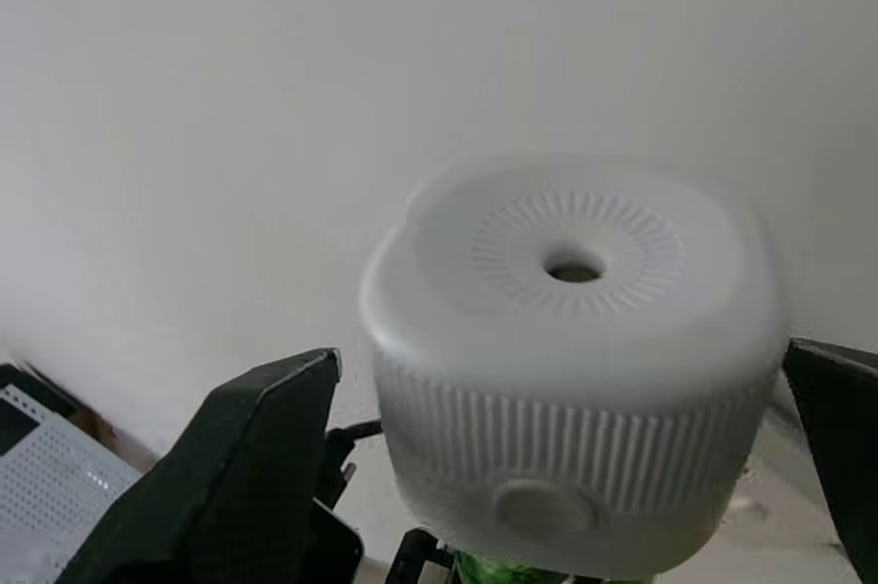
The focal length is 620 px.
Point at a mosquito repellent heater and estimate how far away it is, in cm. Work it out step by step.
Position in the image: (572, 367)
Endpoints: (363, 321), (766, 402)
Size in the image = sqrt((766 - 363)^2 + (402 - 321)^2) = 411 px
Physical size: about 5.4 cm
Depth = focal length * physical size / size in the image = 620 * 5.4 / 411 = 8.1 cm
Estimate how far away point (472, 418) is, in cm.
7.6
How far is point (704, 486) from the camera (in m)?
0.083
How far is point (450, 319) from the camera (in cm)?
8.1
